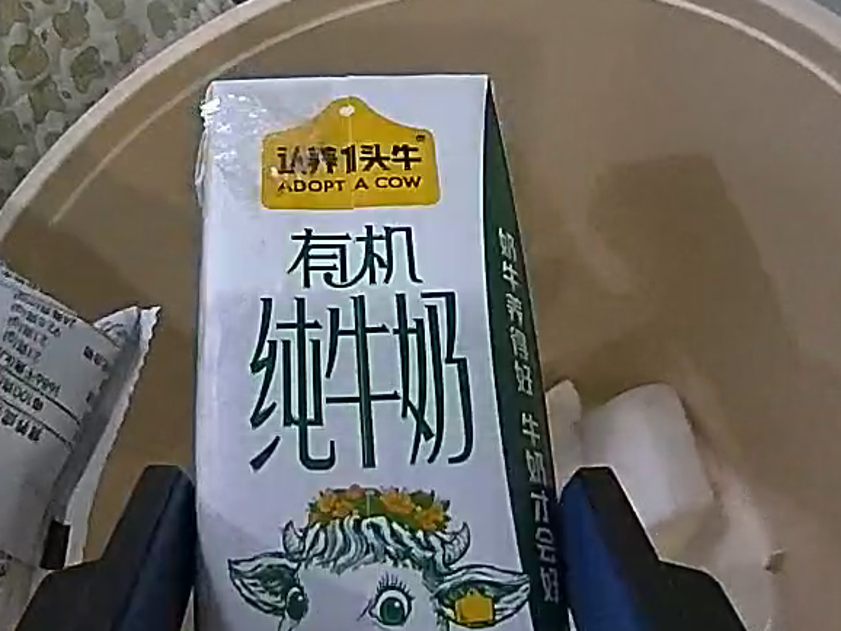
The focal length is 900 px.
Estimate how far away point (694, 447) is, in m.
0.369
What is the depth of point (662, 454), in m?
0.362
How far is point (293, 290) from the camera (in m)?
0.126
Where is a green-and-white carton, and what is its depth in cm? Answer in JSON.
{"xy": [381, 588], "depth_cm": 10.5}
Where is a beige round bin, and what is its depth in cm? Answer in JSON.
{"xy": [754, 212], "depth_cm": 25.2}
